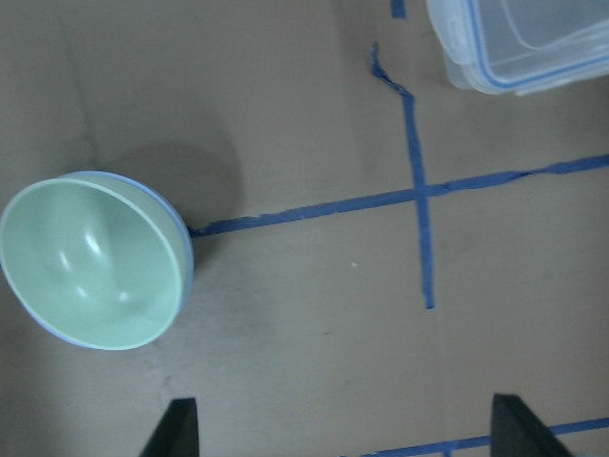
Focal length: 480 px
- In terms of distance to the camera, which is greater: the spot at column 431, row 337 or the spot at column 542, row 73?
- the spot at column 431, row 337
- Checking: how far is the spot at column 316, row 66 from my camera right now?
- 36.3 cm
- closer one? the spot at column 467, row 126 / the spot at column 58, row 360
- the spot at column 467, row 126
